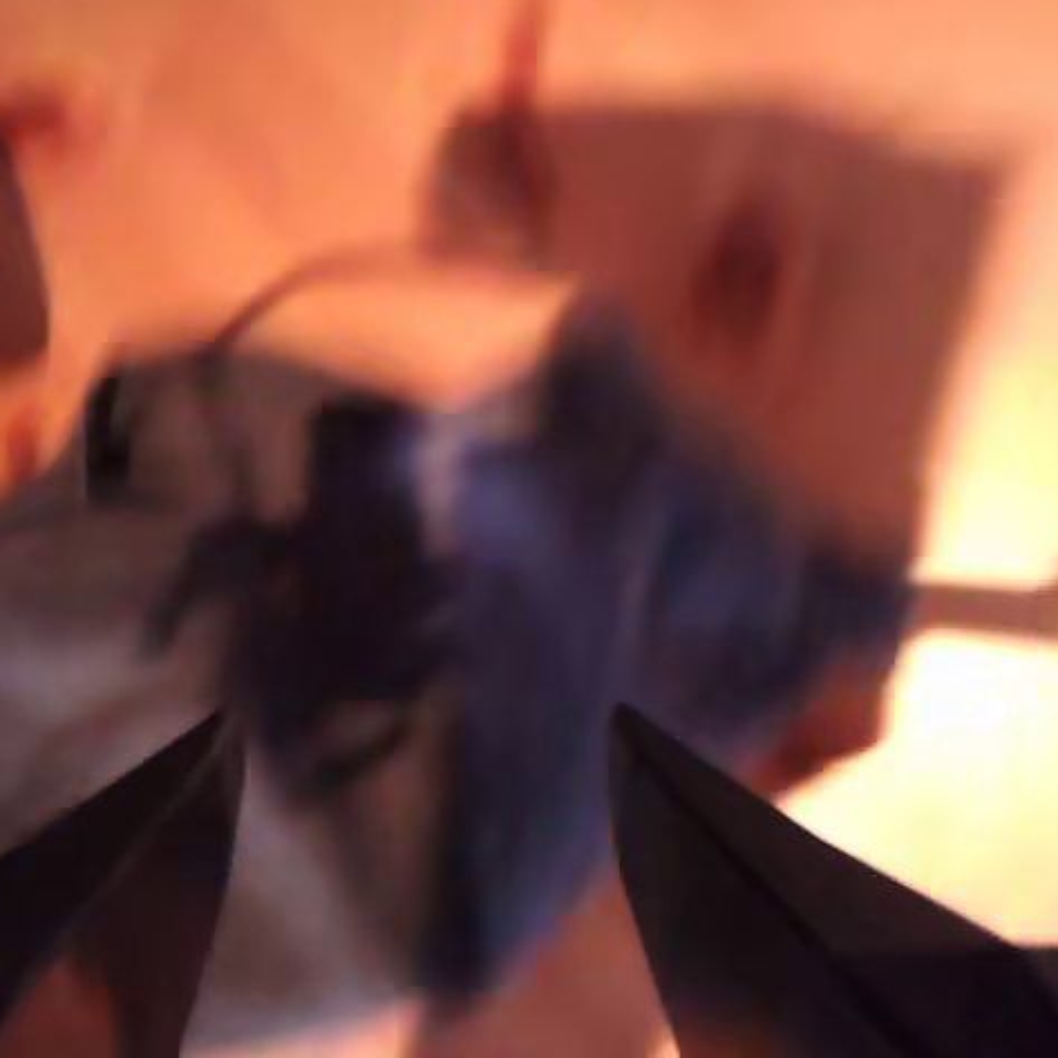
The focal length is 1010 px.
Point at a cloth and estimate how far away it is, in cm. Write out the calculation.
Pixel: (426, 600)
Edge pixels: (121, 378), (532, 944)
Span in pixels = √((532 - 121)² + (944 - 378)²) = 699 px
Real span ≈ 17.3 cm
Distance from the camera = focal length × real span / span in pixels = 1010 × 17.3 / 699 = 25.0 cm
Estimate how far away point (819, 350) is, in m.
0.21
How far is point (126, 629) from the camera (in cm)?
27.0
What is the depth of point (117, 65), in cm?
26.3
